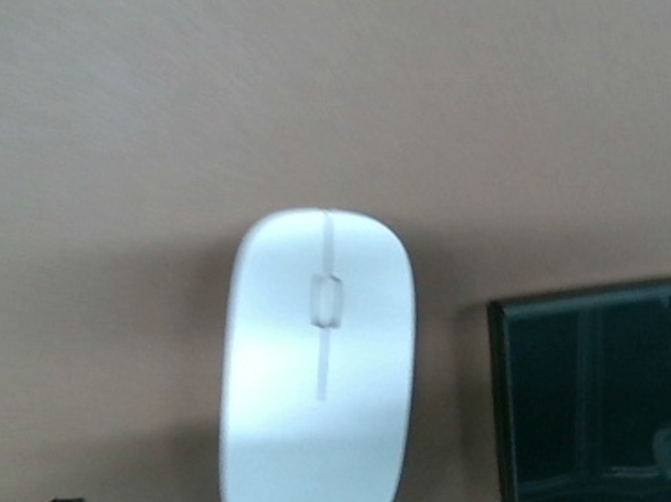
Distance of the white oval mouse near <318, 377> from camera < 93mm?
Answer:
No
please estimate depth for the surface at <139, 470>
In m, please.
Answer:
Roughly 0.24m.
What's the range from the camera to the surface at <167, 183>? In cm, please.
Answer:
Its depth is about 22cm.
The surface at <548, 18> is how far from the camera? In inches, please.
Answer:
Maybe 9in.
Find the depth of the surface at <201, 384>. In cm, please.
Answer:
I'd estimate 24cm.
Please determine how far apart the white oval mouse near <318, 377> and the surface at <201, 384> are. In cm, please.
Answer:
About 4cm.
